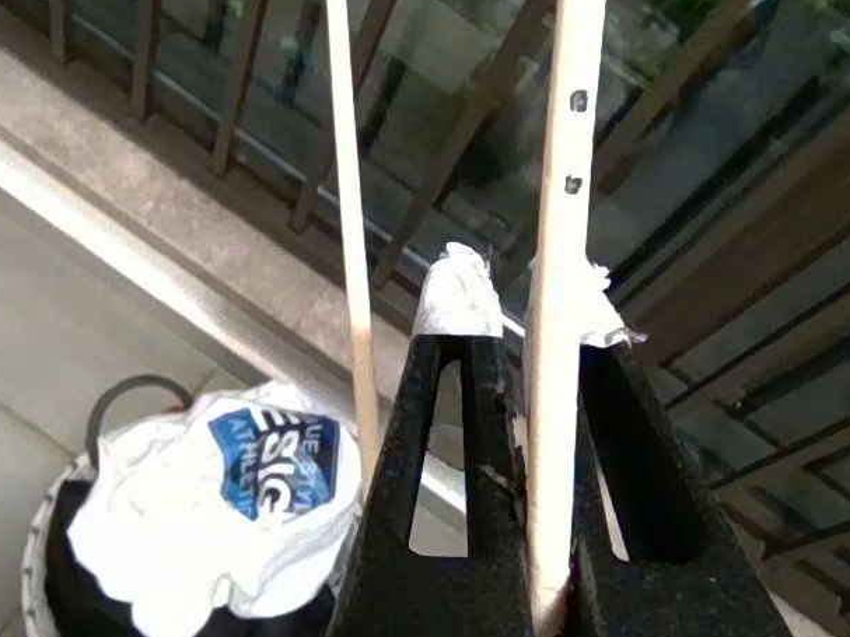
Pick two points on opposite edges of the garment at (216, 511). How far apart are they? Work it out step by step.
Real size ≈ 22.9 cm
Endpoints: (178, 413), (257, 617)
Size in pixels = √((257 - 178)² + (617 - 413)²) = 219 px
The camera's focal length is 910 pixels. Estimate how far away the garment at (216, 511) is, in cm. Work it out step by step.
Depth = focal length · real size / size in pixels = 910 · 22.9 / 219 = 95.2 cm
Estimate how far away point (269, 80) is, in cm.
105.2
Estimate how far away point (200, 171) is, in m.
1.216
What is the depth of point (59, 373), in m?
1.361
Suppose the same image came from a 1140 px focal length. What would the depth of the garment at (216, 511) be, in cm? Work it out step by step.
Depth = focal length · real size / size in pixels = 1140 · 22.9 / 219 = 119.2 cm
